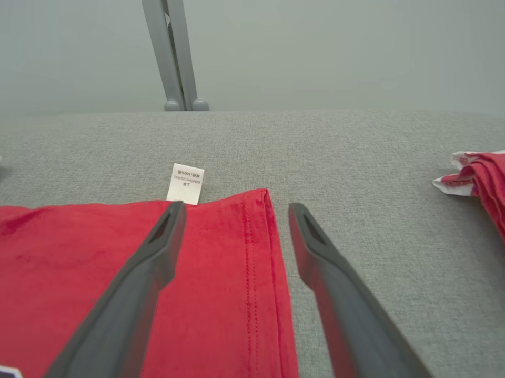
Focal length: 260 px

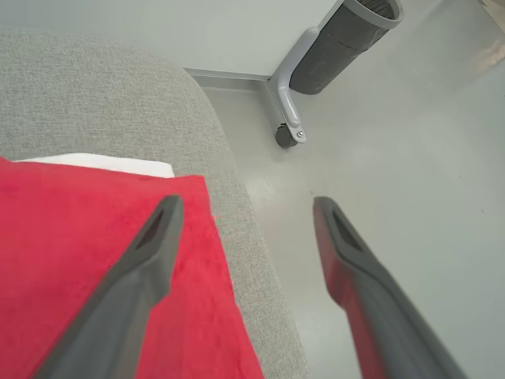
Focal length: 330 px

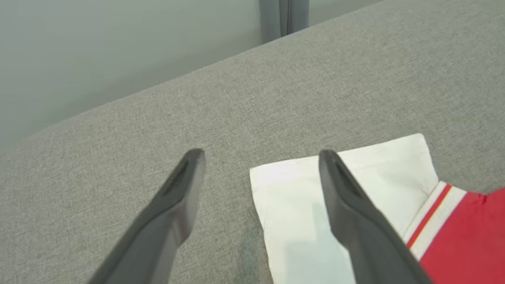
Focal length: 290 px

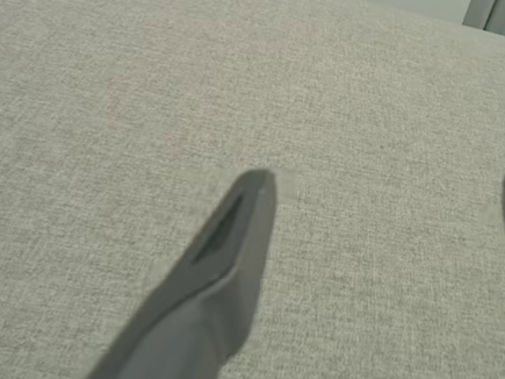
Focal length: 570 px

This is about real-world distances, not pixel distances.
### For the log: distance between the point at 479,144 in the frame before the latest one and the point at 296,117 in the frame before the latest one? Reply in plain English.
The estimated distance from the point at 296,117 in the frame before the latest one to the point at 479,144 in the frame before the latest one is 0.143 meters.

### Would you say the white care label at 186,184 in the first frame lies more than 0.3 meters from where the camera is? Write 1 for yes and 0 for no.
0

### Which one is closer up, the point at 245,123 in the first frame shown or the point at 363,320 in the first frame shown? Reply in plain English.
Looking at the point at 245,123 in the first frame shown and the point at 363,320 in the first frame shown, the camera sits closer to the point at 363,320 in the first frame shown.

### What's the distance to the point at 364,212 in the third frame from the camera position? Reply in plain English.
The distance from the camera to the point at 364,212 in the third frame is 0.076 meters.

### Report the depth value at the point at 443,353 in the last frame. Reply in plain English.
The point at 443,353 in the last frame has a depth from the camera of 0.197 meters.

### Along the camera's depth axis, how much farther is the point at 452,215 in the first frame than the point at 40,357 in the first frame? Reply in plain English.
Behind the point at 40,357 in the first frame, at a greater camera distance, sits the point at 452,215 in the first frame, by 0.085 meters.

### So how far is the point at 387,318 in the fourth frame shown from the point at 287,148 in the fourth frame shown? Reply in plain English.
The distance from the point at 387,318 in the fourth frame shown to the point at 287,148 in the fourth frame shown is 0.096 meters.

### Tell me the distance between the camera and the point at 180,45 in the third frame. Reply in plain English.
The range from the camera to the point at 180,45 in the third frame is 0.543 meters.

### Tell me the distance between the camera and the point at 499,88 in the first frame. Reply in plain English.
By my estimate, the point at 499,88 in the first frame is 0.617 meters from the camera.

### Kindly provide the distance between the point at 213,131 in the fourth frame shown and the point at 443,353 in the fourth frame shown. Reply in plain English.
Between the point at 213,131 in the fourth frame shown and the point at 443,353 in the fourth frame shown, the distance is 0.141 meters.

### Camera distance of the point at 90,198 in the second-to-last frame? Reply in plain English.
Along the camera's viewing axis, the point at 90,198 in the second-to-last frame is 0.233 meters out.

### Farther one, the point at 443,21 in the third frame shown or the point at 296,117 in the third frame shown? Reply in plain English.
Between the point at 443,21 in the third frame shown and the point at 296,117 in the third frame shown, the object deeper in the scene is the point at 443,21 in the third frame shown.

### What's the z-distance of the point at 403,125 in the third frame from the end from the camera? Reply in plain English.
The z-distance from the camera to the point at 403,125 in the third frame from the end is 1.278 meters.

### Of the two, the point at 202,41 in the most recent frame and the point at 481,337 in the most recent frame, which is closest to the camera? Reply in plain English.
The nearer to the camera, of the point at 202,41 in the most recent frame and the point at 481,337 in the most recent frame, is the point at 481,337 in the most recent frame.

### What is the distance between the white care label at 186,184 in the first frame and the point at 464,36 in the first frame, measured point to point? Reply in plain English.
Between the white care label at 186,184 in the first frame and the point at 464,36 in the first frame, the distance is 0.654 meters.

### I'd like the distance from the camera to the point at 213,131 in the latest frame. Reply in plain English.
The point at 213,131 in the latest frame has a depth from the camera of 0.269 meters.

